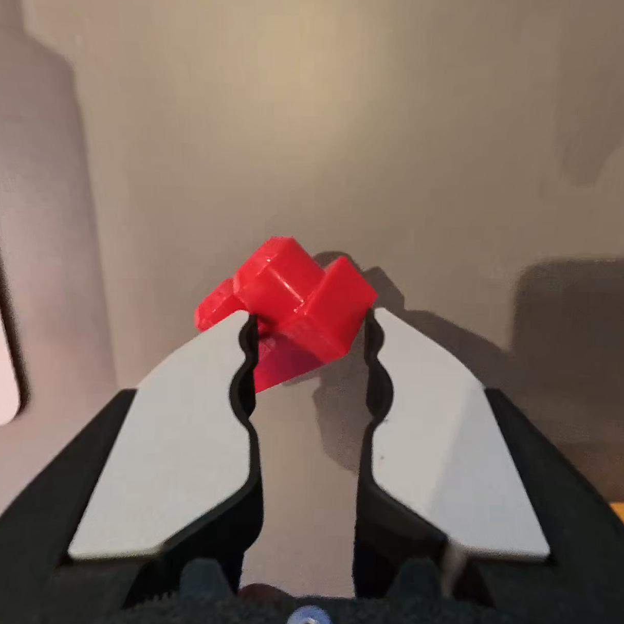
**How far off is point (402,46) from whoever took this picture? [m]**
Around 0.147m.

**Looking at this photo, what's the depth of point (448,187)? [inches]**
Around 6.1in.

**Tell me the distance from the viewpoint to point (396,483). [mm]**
Around 69mm.

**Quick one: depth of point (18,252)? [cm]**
Around 21.2cm.

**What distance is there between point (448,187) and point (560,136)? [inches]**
Around 1.5in.

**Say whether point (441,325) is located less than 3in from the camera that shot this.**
No.

